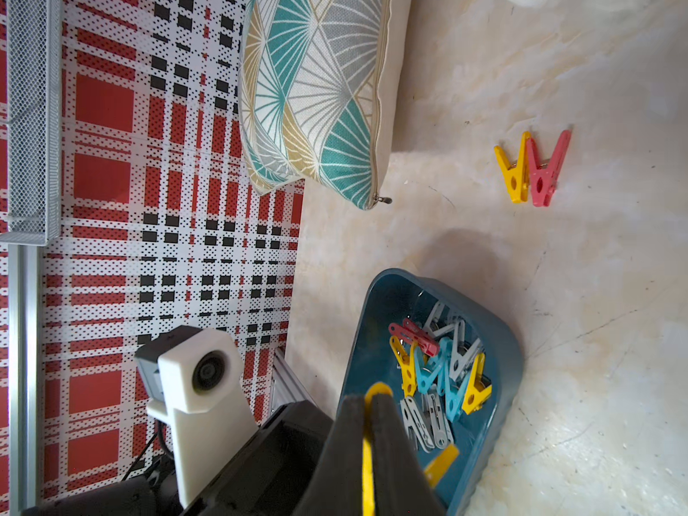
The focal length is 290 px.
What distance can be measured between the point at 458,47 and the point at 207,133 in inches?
18.39

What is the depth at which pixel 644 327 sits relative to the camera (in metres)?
0.17

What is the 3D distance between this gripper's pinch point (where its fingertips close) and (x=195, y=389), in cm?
10.5

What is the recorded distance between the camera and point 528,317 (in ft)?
0.77

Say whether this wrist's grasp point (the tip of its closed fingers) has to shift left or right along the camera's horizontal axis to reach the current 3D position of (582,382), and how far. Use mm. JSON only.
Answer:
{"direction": "right", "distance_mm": 165}

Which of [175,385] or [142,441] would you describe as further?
[142,441]

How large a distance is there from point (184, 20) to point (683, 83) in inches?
26.28

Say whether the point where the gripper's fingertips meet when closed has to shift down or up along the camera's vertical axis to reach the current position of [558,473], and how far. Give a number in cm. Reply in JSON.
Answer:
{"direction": "down", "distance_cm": 10.5}

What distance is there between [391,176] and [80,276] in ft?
1.75

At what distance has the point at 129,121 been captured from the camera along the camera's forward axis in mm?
506

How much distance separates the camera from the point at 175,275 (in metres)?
0.59

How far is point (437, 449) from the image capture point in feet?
0.97

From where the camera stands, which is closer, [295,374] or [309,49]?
[309,49]

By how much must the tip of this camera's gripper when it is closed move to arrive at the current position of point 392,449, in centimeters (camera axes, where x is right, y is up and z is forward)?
(0.0, 0.7, -2.5)

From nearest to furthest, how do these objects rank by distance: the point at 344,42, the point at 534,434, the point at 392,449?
the point at 392,449
the point at 534,434
the point at 344,42

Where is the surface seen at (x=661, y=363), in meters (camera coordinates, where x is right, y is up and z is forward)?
(0.200, -0.062, 0.168)

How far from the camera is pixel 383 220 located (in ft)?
1.31

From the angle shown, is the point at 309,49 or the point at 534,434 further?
the point at 309,49

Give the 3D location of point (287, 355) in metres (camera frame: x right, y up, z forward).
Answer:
(-0.124, -0.204, 0.661)

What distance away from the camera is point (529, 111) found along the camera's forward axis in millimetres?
241

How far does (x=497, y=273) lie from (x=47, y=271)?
64.7cm

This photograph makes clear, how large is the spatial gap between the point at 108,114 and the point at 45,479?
589mm

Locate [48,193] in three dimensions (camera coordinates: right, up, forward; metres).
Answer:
(-0.423, 0.087, 0.444)

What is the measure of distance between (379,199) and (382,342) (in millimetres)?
165

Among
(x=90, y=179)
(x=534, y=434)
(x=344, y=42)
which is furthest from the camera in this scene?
(x=90, y=179)

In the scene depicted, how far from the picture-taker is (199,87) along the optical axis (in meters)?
0.55

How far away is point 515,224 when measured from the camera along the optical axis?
248 millimetres
